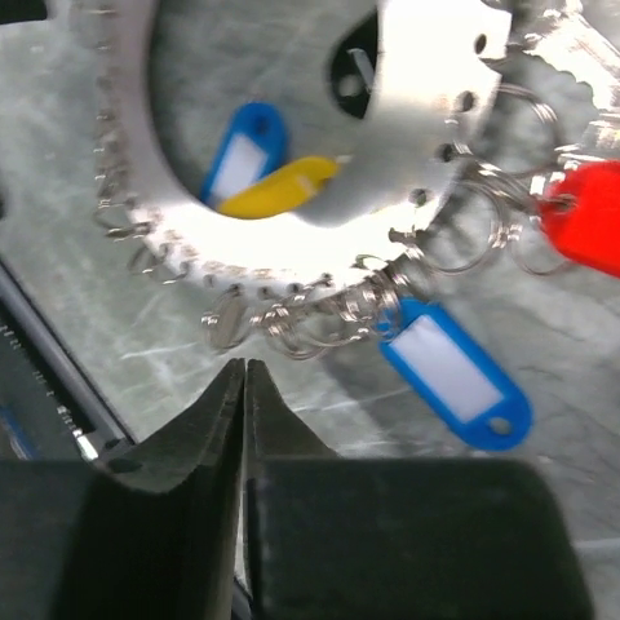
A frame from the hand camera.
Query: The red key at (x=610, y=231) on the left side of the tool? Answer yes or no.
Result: No
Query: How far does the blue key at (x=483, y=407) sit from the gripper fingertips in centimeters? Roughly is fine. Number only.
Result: 7
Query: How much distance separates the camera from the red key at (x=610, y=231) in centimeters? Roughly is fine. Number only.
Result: 11
